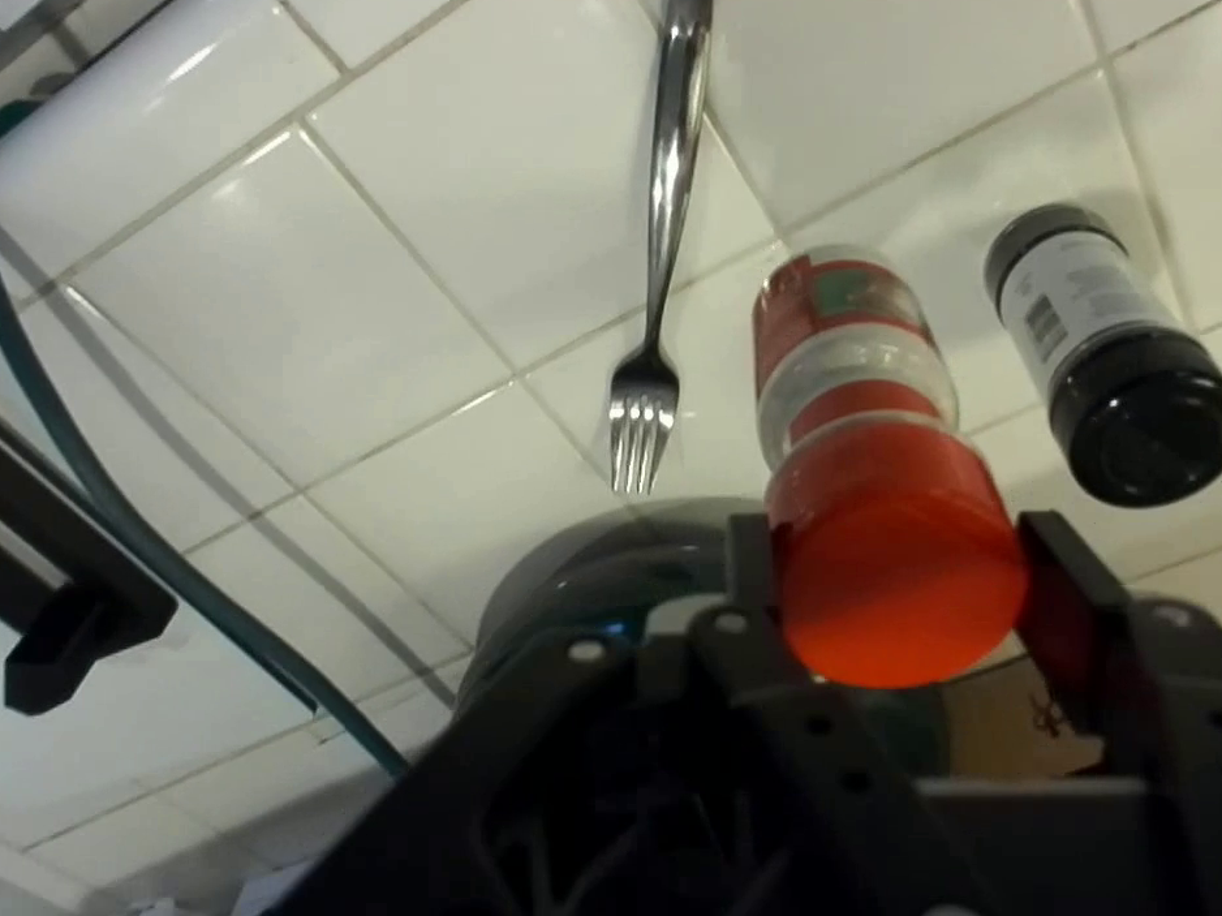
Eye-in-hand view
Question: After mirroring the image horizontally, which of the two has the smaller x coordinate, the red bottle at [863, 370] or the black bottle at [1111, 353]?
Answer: The black bottle

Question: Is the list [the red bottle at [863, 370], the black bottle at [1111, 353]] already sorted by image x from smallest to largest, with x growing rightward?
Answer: Yes

